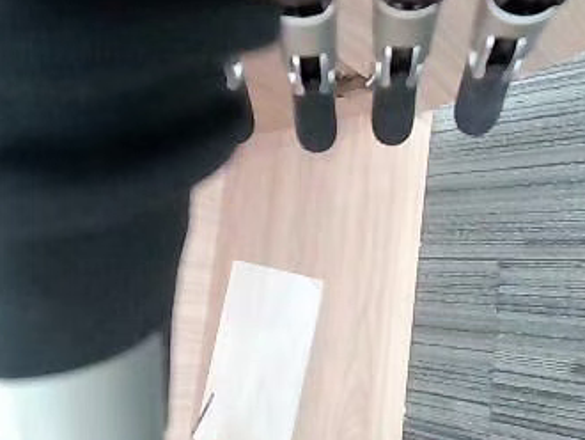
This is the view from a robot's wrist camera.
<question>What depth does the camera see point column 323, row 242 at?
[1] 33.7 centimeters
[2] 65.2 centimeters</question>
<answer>[2] 65.2 centimeters</answer>
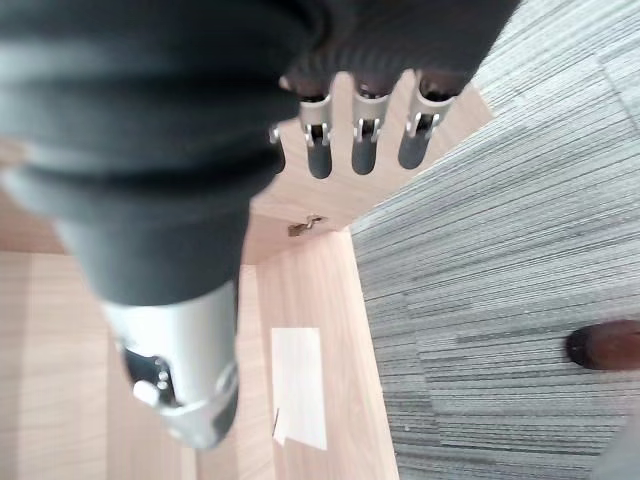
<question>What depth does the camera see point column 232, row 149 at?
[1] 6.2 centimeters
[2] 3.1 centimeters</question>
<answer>[1] 6.2 centimeters</answer>
